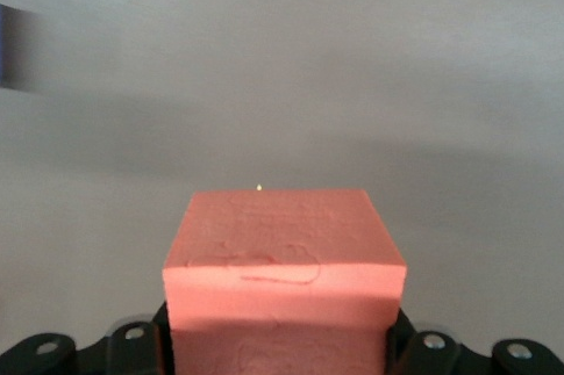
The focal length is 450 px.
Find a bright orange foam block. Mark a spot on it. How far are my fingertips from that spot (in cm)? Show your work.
Where the fingertips would meet: at (284, 309), depth ~ 16.4 cm
Bright orange foam block: at (284, 280), depth ~ 11.4 cm
Ahead = object depth - fingertip depth = 11.4 - 16.4 = -5.0 cm
Right of the fingertips ~ 0.3 cm
Down from the fingertips ~ -2.7 cm
Straight-line distance = sqrt(ahead**2 + right**2 + down**2) = sqrt((-5.0)**2 + 0.3**2 + (-2.7)**2) = 5.7 cm
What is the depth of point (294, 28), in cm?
34.4
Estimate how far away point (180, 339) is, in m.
0.116
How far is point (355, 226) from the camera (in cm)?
13.6
